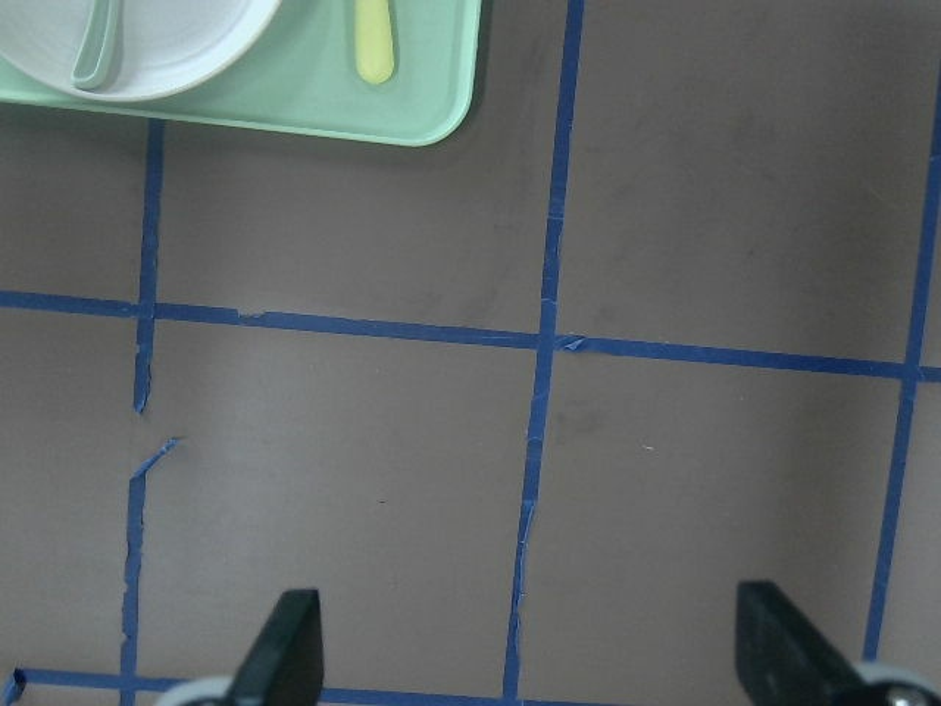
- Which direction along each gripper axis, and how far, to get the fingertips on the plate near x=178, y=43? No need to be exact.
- Move the gripper 19 centimeters to the left, 21 centimeters up and 26 centimeters forward.
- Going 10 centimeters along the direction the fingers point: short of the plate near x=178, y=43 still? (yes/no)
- yes
